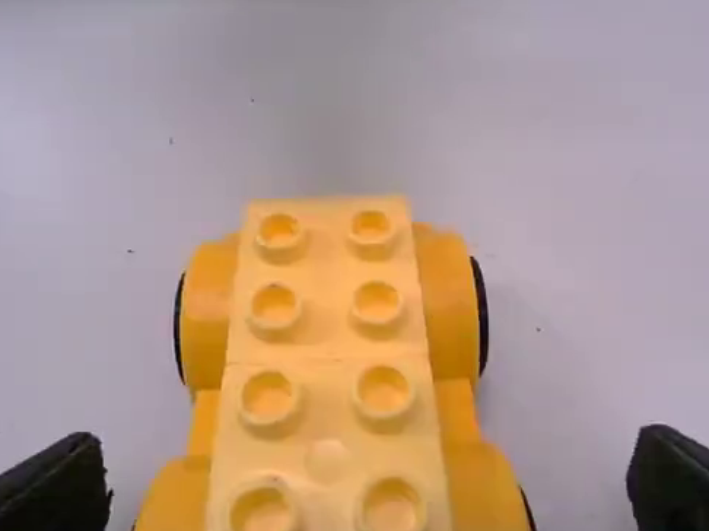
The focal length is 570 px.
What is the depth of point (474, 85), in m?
0.206
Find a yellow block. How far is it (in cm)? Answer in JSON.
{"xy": [330, 486], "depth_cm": 7.5}
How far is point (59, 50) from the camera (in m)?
0.227
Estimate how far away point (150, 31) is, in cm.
23.6
